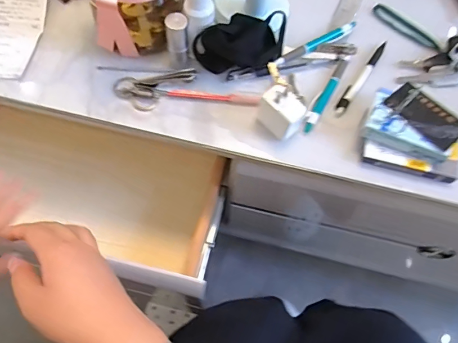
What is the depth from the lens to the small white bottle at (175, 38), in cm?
46.6
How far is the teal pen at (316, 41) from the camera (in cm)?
51.4
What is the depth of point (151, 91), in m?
0.472
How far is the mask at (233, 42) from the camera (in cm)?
48.4
